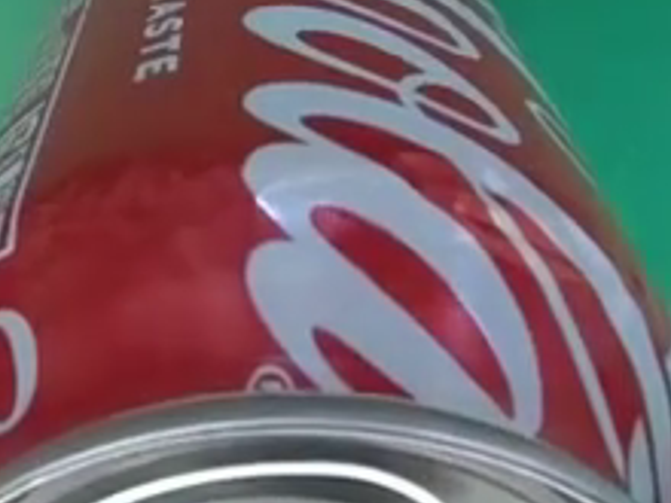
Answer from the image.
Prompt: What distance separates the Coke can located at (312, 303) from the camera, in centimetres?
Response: Approx. 7.2 centimetres.

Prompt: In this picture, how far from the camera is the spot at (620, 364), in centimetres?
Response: Approx. 7.9 centimetres.

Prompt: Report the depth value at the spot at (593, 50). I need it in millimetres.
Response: Approx. 190 millimetres.

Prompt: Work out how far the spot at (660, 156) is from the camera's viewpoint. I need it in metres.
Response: Approx. 0.201 metres.

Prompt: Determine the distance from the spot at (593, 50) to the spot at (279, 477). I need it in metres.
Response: Approx. 0.140 metres.

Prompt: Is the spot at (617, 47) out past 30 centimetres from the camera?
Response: Nope.

